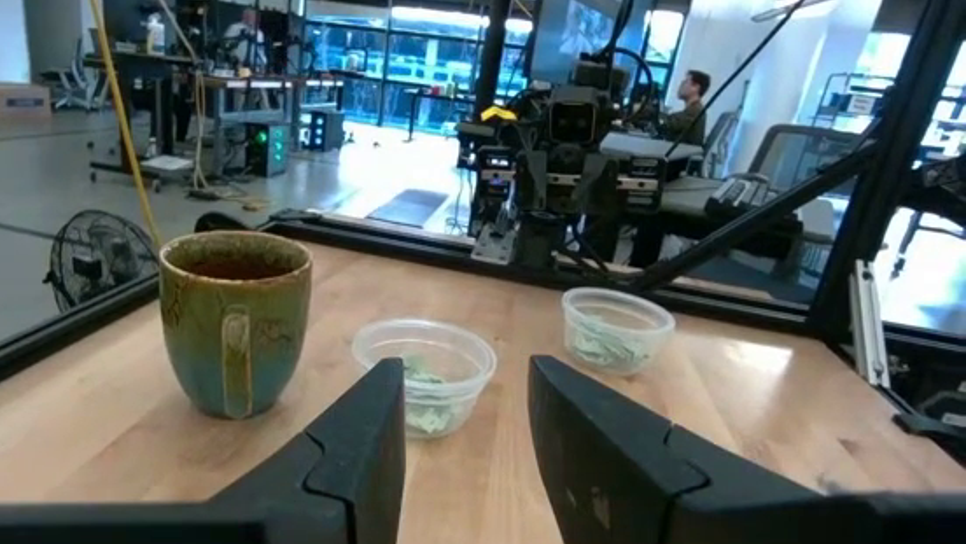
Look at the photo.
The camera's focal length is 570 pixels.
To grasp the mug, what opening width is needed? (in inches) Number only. 3.5
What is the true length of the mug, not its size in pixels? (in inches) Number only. 5.4
